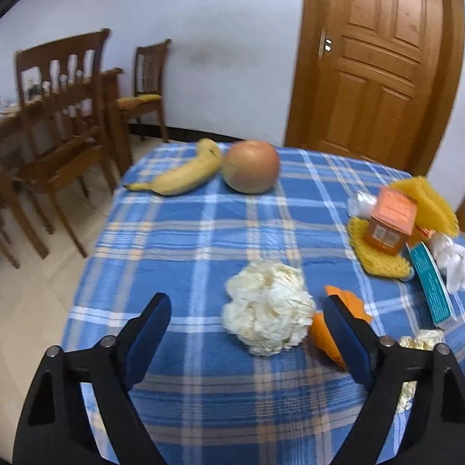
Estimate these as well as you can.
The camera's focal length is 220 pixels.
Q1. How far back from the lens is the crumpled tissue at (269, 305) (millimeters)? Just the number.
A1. 122

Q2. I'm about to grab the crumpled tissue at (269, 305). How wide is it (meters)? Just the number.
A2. 0.056

